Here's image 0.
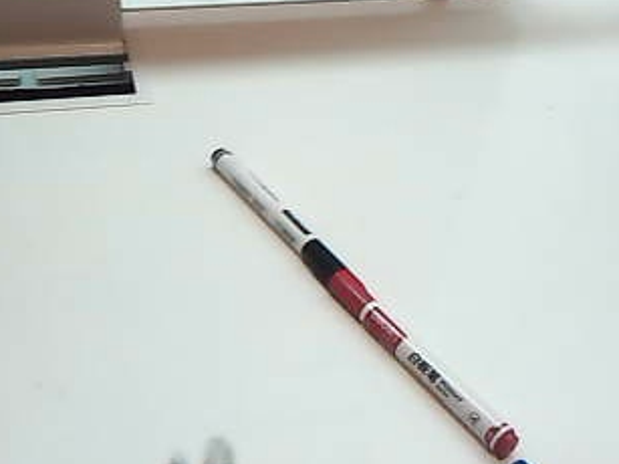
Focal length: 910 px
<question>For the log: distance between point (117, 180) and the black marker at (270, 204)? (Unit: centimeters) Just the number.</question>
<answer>11.2</answer>
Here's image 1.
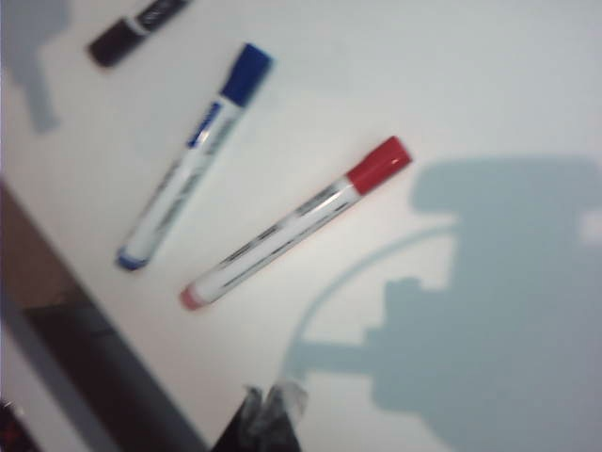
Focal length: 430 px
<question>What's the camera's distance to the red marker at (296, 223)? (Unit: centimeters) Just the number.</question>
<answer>23.7</answer>
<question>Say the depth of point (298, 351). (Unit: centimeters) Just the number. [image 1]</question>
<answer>24.0</answer>
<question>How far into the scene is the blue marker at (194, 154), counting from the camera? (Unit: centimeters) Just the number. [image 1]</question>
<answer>24.4</answer>
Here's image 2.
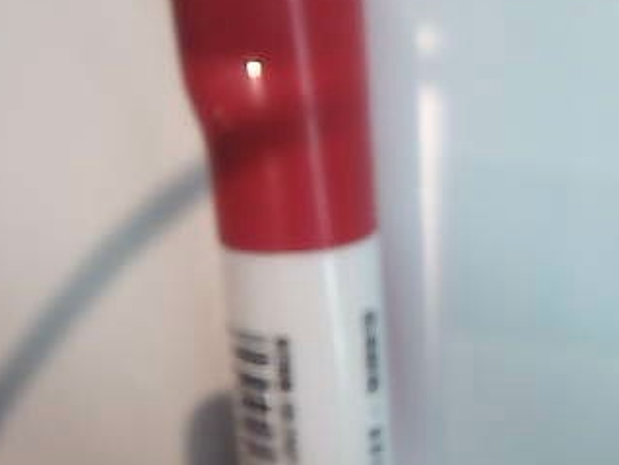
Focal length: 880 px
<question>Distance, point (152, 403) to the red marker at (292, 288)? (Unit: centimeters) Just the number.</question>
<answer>4.1</answer>
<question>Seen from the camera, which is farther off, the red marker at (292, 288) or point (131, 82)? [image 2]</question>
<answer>point (131, 82)</answer>
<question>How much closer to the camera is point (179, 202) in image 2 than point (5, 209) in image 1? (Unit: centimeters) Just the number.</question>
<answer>20.1</answer>
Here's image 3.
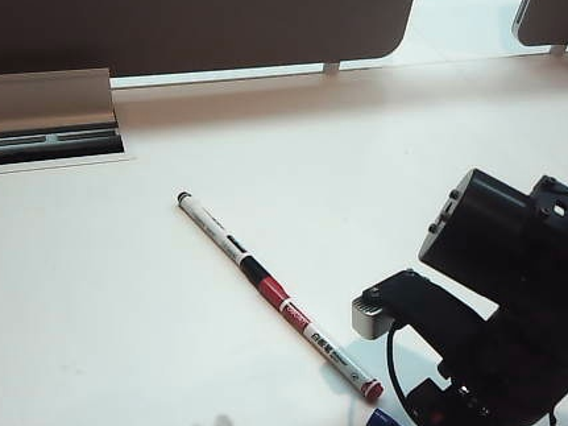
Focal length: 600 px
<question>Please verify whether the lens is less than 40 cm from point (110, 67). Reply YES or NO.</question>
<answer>NO</answer>
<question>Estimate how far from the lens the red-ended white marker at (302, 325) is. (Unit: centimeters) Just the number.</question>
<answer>51.9</answer>
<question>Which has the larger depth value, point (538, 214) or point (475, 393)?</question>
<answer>point (475, 393)</answer>
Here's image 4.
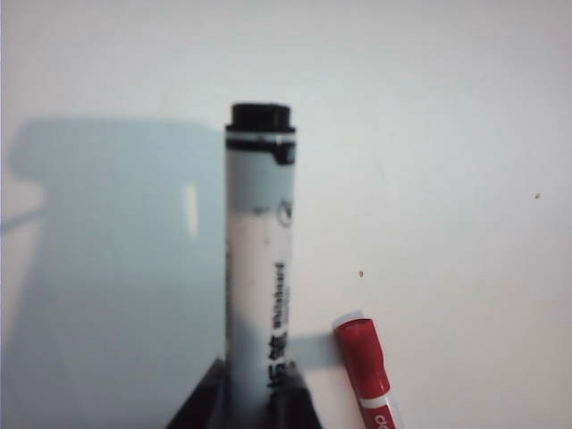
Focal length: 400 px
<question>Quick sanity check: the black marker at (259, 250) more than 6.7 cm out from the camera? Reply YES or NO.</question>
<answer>YES</answer>
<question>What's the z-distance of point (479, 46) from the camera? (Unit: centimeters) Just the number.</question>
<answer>23.2</answer>
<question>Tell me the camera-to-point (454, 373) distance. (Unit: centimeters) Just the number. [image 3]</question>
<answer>39.2</answer>
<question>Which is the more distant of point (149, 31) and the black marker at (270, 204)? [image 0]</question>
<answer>point (149, 31)</answer>
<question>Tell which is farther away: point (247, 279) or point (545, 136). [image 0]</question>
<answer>point (545, 136)</answer>
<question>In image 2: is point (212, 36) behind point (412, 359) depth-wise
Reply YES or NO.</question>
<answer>NO</answer>
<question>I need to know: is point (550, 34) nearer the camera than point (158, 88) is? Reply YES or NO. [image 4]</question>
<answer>NO</answer>
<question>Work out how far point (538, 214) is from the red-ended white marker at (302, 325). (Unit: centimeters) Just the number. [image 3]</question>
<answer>25.0</answer>
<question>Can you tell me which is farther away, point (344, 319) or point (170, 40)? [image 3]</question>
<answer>point (170, 40)</answer>
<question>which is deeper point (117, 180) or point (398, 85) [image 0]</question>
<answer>point (398, 85)</answer>
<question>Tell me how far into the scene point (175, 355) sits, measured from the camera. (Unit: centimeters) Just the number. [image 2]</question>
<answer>10.7</answer>
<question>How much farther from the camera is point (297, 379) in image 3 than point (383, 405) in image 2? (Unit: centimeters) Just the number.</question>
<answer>40.7</answer>
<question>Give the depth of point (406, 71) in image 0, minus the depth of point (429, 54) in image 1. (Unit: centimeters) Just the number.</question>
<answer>56.7</answer>
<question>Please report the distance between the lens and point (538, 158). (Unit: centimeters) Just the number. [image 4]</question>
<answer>23.4</answer>
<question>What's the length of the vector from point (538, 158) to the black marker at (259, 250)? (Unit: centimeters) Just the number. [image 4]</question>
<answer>21.4</answer>
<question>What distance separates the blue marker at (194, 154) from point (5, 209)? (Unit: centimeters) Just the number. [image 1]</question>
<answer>16.3</answer>
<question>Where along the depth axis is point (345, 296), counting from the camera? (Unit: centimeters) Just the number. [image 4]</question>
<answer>19.1</answer>
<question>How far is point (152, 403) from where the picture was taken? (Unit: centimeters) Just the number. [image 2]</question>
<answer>10.9</answer>
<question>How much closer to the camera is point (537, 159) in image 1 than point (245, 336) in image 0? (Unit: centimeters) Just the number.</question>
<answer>33.2</answer>
